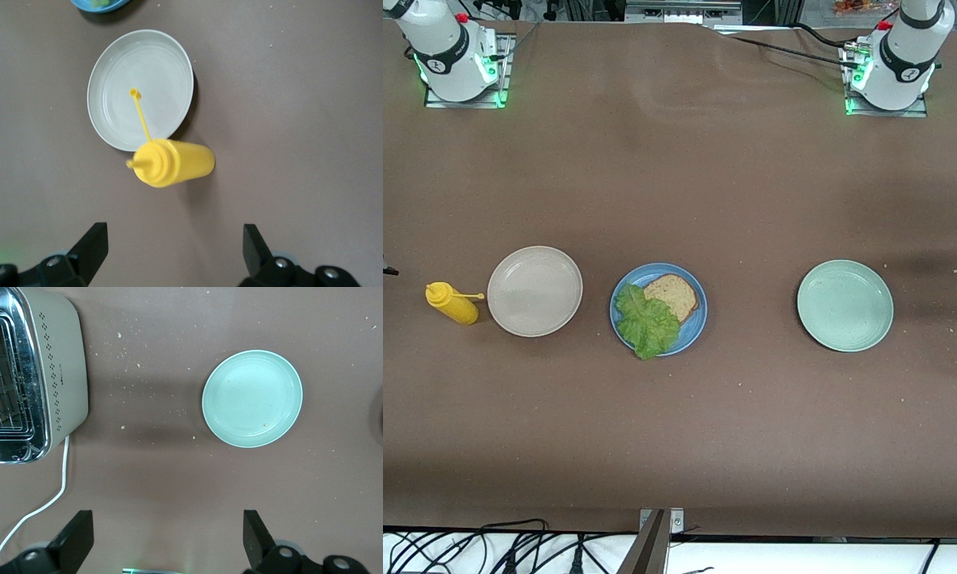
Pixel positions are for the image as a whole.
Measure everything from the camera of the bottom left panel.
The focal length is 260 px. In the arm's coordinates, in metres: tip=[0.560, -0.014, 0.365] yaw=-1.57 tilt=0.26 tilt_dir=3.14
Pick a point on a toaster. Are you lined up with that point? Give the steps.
Toaster: at (28, 374)
Going straight down, the gripper lands at: (179, 387)
Offset right in the picture ~ -0.186 m
Offset up in the picture ~ 0.064 m
Picture right, in the arm's axes = (cos(yaw), sin(yaw)) = (cos(-1.57), sin(-1.57)) = (0.001, -1.000)
Picture up, in the arm's axes = (-sin(yaw), cos(yaw)) = (1.000, 0.001)
Move = offset right * picture right + offset up * picture up = -0.186 * (0.001, -1.000) + 0.064 * (1.000, 0.001) = (0.064, 0.186) m
Target = tip + move = (0.560, -0.014) + (0.064, 0.186) = (0.624, 0.172) m
Distance to move = sqrt(0.064**2 + 0.186**2) = 0.197 m
Lined up (within 0.02 m)? 0.197 >= 0.02, so no
